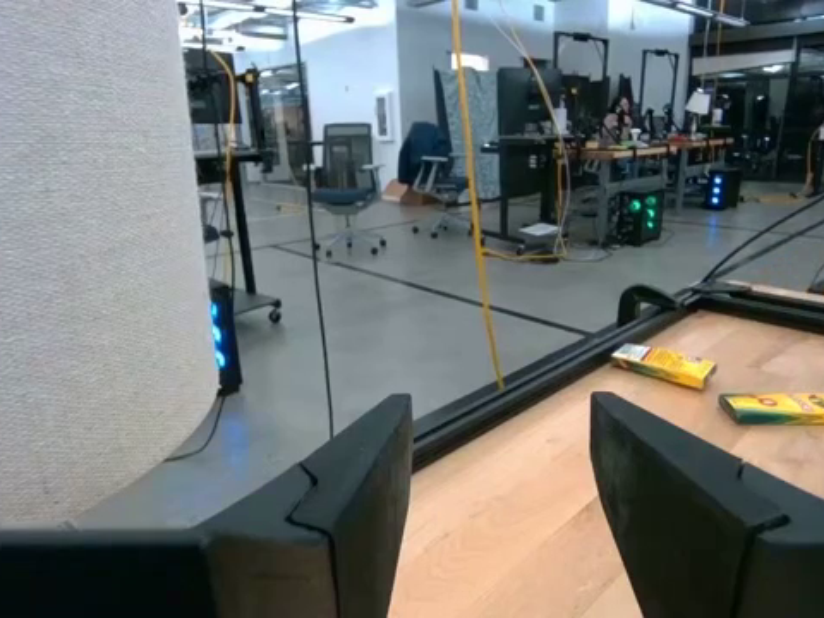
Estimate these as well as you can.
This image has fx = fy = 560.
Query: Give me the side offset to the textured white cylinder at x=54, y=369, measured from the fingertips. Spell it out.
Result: Ten centimetres left
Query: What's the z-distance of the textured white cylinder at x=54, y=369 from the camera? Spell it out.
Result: Thirteen centimetres
